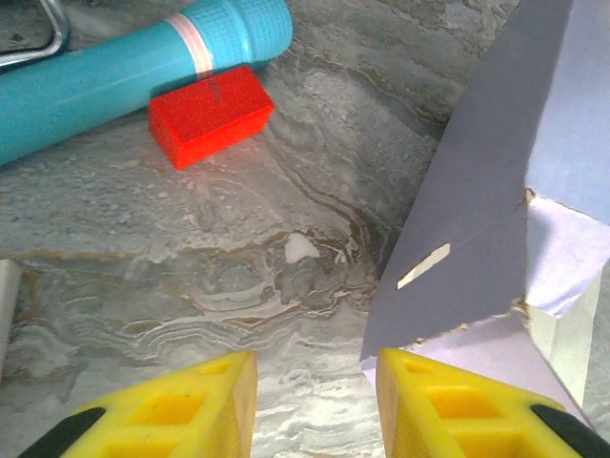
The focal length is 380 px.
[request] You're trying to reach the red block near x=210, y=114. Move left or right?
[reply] left
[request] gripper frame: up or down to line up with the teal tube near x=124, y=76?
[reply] up
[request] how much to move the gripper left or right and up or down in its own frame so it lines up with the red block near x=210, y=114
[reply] 5.4 centimetres to the left, 4.2 centimetres up
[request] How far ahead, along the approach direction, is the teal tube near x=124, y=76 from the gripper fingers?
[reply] 12.2 centimetres
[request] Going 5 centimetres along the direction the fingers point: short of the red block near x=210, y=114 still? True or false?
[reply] true
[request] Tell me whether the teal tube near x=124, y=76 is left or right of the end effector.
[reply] left
